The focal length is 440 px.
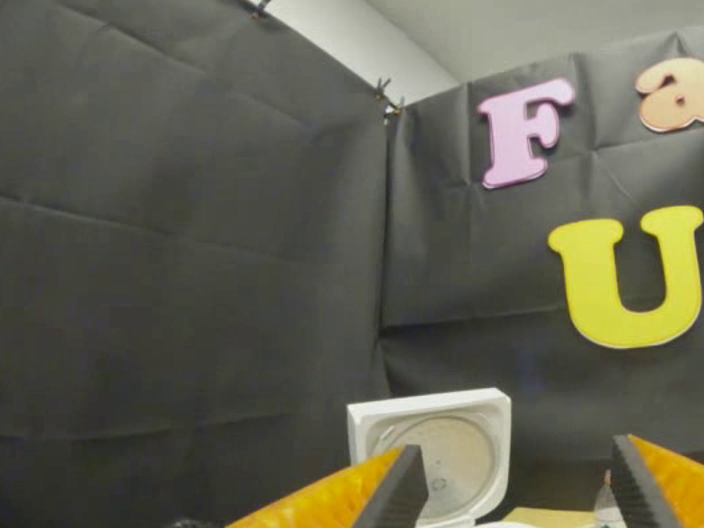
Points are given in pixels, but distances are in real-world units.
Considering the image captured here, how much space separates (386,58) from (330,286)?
6.878ft

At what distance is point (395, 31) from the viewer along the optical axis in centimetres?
260.2

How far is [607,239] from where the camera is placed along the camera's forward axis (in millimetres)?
795

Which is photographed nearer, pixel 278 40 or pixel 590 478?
pixel 590 478

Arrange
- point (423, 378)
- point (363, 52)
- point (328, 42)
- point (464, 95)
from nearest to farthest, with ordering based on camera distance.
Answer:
point (423, 378) → point (464, 95) → point (328, 42) → point (363, 52)

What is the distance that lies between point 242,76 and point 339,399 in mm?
950

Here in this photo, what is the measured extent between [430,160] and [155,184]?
31.76 inches

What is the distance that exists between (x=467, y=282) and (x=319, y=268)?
38.2cm

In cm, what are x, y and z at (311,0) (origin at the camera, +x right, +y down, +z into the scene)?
(-39.3, -162.3, 198.6)

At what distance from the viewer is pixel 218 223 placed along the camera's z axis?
90.7 cm

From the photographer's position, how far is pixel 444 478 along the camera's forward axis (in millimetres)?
564

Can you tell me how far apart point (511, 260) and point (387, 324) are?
1.331ft

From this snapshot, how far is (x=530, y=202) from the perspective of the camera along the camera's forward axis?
0.969m

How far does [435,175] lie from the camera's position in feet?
3.970

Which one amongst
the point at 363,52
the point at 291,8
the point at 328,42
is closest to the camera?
the point at 291,8

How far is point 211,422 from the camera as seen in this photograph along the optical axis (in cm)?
79.4

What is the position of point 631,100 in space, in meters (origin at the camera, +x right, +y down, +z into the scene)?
(0.673, -0.493, 0.838)

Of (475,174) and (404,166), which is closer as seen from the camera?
(475,174)

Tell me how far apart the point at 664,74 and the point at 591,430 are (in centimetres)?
104.7

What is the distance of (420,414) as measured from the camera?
550 mm

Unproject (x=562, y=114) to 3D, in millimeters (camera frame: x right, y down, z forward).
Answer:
(533, -469, 973)

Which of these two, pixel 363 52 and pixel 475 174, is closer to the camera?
pixel 475 174

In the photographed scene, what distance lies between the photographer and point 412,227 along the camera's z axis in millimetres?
1212
